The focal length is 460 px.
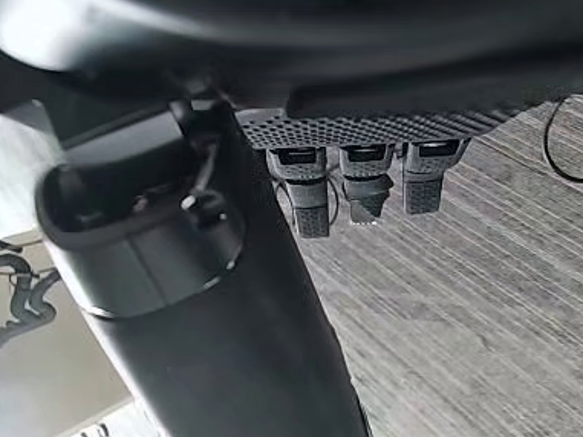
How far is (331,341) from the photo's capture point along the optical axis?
8.8 cm

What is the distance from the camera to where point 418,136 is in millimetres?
102

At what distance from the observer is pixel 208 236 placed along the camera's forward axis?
0.215 feet

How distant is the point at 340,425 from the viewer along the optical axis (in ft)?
0.287

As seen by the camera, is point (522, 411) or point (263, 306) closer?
point (263, 306)

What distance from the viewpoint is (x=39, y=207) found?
0.067 m

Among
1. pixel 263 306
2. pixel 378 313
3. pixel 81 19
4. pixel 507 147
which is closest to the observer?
pixel 81 19

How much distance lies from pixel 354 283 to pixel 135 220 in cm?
89.3

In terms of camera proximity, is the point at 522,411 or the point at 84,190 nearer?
the point at 84,190

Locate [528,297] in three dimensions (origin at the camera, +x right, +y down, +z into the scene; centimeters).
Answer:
(35.6, 11.9, 67.8)

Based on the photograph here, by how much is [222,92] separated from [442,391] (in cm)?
89.0

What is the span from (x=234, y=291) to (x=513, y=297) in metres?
0.725

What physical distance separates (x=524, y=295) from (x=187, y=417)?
2.349ft

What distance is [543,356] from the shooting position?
0.679 meters

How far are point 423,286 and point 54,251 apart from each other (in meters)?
0.799

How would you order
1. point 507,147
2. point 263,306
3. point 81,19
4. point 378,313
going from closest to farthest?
point 81,19, point 263,306, point 507,147, point 378,313

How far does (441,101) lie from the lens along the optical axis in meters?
0.062

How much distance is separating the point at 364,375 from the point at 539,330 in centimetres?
41.1

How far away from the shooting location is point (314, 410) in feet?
0.272

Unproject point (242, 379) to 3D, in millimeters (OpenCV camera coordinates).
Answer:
(-8, 27, 75)

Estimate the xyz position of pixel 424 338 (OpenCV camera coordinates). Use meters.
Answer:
(0.247, 0.224, 0.833)

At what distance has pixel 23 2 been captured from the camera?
52mm
